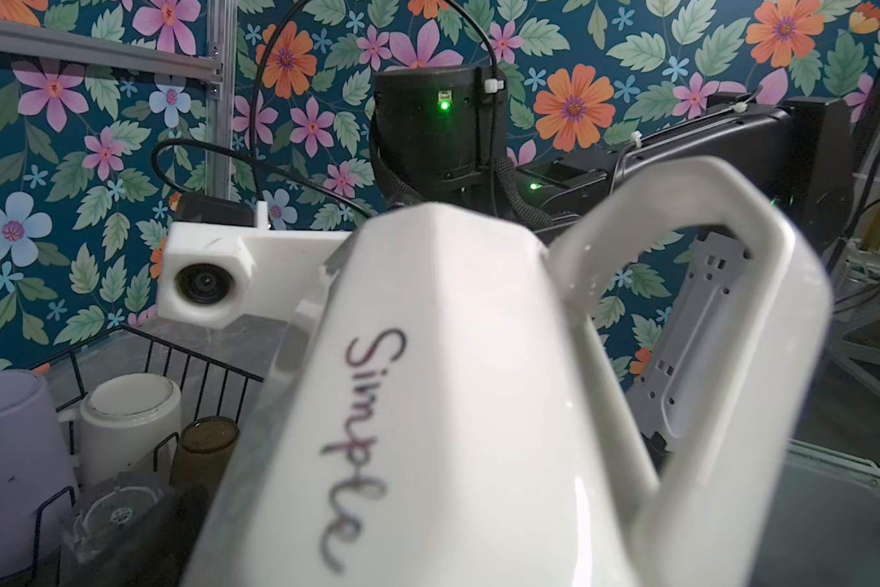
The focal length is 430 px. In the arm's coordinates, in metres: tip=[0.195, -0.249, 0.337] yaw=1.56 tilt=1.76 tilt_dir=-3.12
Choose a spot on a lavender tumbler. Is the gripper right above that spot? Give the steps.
Lavender tumbler: pixel (6, 468)
Spot straight below the gripper: (412, 512)
Error right in the picture ≈ -0.275 m
Error up in the picture ≈ 0.195 m
Picture right, in the arm's axes = (cos(yaw), sin(yaw)) = (cos(1.56), sin(1.56)) = (0.011, 1.000)
Picture up, in the arm's axes = (-sin(yaw), cos(yaw)) = (-1.000, 0.011)
Move = error right * picture right + error up * picture up = -0.275 * (0.011, 1.000) + 0.195 * (-1.000, 0.011) = (-0.198, -0.273) m
Target = tip + move = (0.195, -0.249) + (-0.198, -0.273) = (-0.003, -0.522) m
Length of the move = sqrt((-0.198)^2 + (-0.273)^2) = 0.337 m
Lined up (within 0.02 m)? 0.337 >= 0.02, so no
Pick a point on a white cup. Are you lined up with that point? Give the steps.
White cup: pixel (127, 414)
Spot straight below the gripper: (412, 512)
Error right in the picture ≈ -0.232 m
Error up in the picture ≈ 0.268 m
Picture right, in the arm's axes = (cos(yaw), sin(yaw)) = (cos(1.56), sin(1.56)) = (0.011, 1.000)
Picture up, in the arm's axes = (-sin(yaw), cos(yaw)) = (-1.000, 0.011)
Move = error right * picture right + error up * picture up = -0.232 * (0.011, 1.000) + 0.268 * (-1.000, 0.011) = (-0.271, -0.229) m
Target = tip + move = (0.195, -0.249) + (-0.271, -0.229) = (-0.076, -0.478) m
Length of the move = sqrt((-0.271)^2 + (-0.229)^2) = 0.355 m
Lined up (within 0.02 m)? 0.355 >= 0.02, so no
